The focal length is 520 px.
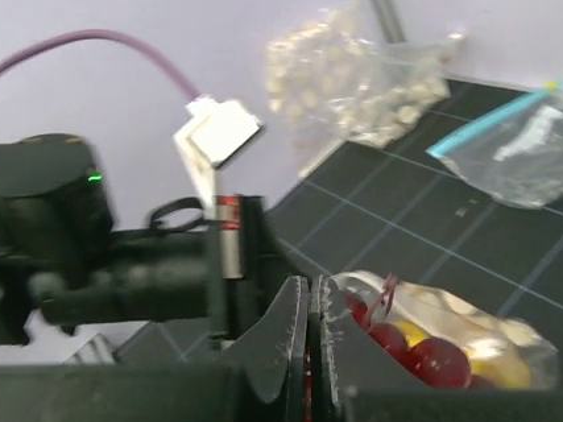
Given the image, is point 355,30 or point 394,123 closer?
point 394,123

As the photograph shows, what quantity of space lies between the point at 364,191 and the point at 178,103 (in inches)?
11.97

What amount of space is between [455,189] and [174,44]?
441 mm

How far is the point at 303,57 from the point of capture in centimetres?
82.2

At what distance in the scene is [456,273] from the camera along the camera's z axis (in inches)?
23.01

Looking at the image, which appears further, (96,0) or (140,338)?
(140,338)

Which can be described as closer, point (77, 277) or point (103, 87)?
point (77, 277)

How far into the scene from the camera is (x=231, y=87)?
812 millimetres

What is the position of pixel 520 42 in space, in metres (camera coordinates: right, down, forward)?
(0.348, -0.245, 0.734)

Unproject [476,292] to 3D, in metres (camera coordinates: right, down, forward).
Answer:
(0.216, 0.090, 0.554)

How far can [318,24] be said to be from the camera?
83.2cm

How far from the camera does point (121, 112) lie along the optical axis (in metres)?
0.743

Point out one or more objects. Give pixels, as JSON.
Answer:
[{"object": "grapes", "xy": [423, 355]}]

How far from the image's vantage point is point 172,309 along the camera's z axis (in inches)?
12.39

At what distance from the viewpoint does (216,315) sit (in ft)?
0.986

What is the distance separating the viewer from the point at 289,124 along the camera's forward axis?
0.866m

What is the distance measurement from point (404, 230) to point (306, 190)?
0.701 feet

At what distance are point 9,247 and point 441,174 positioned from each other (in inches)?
22.26
